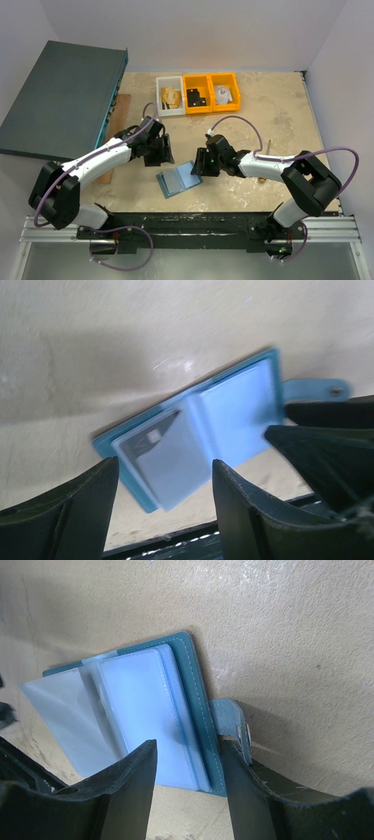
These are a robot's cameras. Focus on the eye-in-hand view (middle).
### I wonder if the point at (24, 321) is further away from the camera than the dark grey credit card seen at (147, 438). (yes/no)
no

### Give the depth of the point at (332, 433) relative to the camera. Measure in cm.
Close to 17 cm.

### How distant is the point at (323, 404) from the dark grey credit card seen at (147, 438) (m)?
The distance is about 0.15 m.

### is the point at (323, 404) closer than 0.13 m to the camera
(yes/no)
no

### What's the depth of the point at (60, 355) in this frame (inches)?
Roughly 6 in.

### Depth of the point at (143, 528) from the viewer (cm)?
Close to 26 cm.

